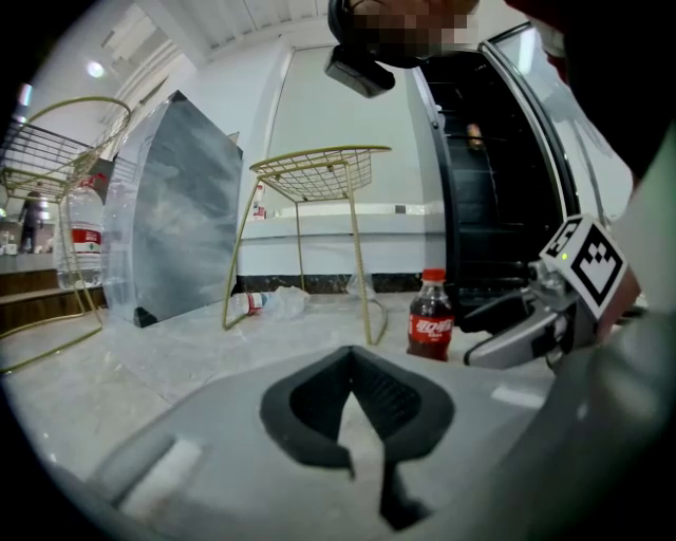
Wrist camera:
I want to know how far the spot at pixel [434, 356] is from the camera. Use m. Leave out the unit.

0.179

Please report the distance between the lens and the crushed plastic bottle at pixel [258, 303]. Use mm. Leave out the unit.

467

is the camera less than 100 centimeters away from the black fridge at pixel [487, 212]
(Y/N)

Y

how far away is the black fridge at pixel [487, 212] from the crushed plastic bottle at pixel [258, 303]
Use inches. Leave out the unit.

36.8

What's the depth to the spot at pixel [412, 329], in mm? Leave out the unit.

198

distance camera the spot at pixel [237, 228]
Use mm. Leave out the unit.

761

